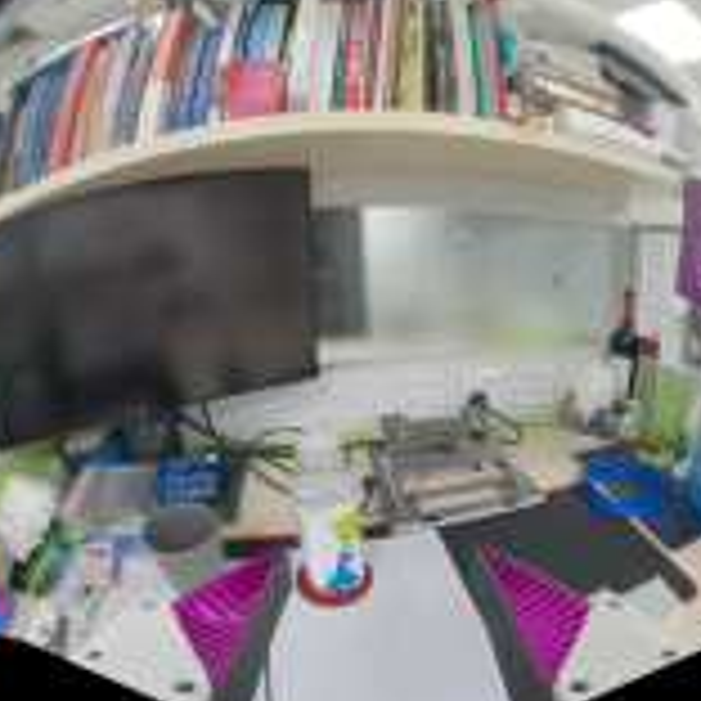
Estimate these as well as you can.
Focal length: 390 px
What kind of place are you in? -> A cluttered office desk
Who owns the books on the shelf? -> I can't tell from the photo.
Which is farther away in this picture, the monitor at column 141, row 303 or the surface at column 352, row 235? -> The more distant is the surface at column 352, row 235.
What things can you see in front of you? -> I can see a monitor, a shelf of books, a clear bottle, a grey cup, a metal stand, a coiled blue cable and a dark bottle with a red top.
